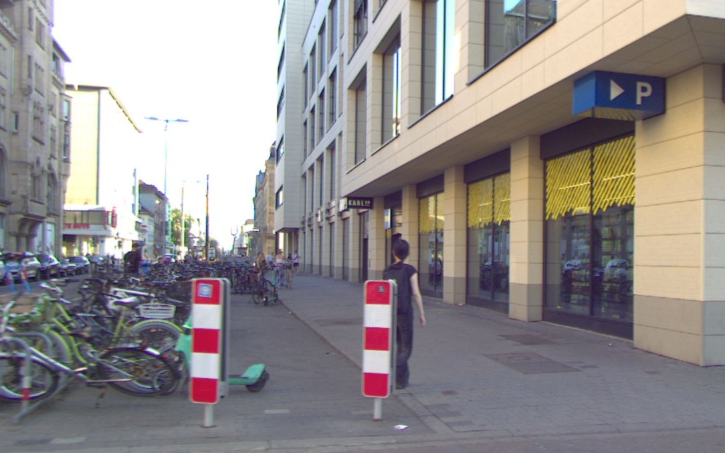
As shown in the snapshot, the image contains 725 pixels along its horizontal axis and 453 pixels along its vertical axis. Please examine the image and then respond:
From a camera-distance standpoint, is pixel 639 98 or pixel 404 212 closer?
pixel 639 98

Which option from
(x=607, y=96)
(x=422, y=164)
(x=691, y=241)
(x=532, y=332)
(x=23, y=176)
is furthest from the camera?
(x=23, y=176)

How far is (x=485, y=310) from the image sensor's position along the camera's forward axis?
1489 cm

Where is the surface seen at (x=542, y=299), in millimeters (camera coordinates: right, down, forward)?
(3709, 1434, 13257)

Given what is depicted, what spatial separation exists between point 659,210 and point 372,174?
44.1 ft

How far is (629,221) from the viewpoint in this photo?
9.56m

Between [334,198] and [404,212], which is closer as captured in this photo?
[404,212]

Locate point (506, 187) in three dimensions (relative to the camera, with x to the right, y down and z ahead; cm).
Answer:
(319, -81, 1427)

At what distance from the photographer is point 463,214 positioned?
18053 mm

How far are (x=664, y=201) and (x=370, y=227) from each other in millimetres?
19666

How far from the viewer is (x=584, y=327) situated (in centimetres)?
1133

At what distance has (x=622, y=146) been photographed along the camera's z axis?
35.1 ft

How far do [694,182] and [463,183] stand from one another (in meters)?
9.92

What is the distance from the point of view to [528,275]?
13.4 meters

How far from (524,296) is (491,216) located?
10.5 ft

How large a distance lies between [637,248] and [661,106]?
6.52 ft

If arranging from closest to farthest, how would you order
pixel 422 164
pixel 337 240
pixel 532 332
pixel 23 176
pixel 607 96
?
pixel 607 96 → pixel 532 332 → pixel 422 164 → pixel 337 240 → pixel 23 176

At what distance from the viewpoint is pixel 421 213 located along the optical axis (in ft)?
74.5

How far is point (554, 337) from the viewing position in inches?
413

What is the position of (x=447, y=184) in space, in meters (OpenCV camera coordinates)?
(2.41, -1.13, 18.39)

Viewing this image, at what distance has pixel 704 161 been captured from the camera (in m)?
8.30

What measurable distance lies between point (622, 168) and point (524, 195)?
296cm

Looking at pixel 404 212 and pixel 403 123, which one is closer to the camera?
pixel 403 123
